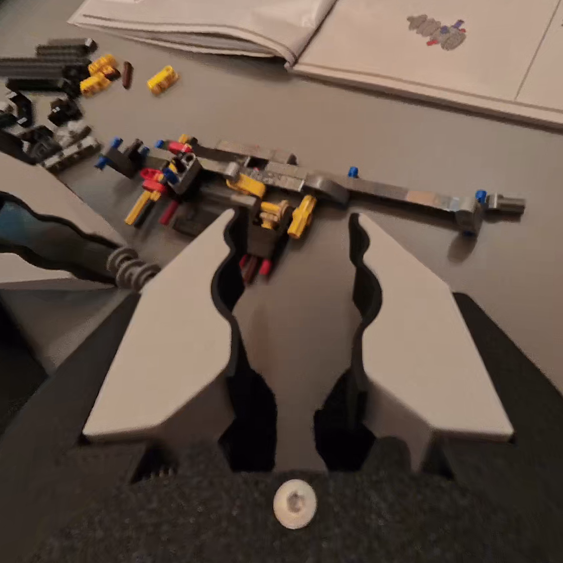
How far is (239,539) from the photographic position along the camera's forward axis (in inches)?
1.95

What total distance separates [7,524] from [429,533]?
0.058 meters

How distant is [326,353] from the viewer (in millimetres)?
173

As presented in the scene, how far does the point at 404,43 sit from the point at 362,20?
3.7cm

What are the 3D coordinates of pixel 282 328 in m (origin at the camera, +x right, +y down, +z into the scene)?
(0.001, 0.022, 0.183)

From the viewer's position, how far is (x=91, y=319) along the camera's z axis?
0.733 feet

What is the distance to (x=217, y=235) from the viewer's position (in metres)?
0.117

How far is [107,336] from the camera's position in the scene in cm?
8.5

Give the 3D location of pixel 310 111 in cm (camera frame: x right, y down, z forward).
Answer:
(1.9, -10.7, 21.7)

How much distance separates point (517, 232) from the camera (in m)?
0.159

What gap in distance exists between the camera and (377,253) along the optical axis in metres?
0.107

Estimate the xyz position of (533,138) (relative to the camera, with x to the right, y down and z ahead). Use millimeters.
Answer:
(126, -72, 168)

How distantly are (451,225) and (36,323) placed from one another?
0.247 metres

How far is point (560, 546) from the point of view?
0.050 m

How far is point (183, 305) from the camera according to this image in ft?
0.301
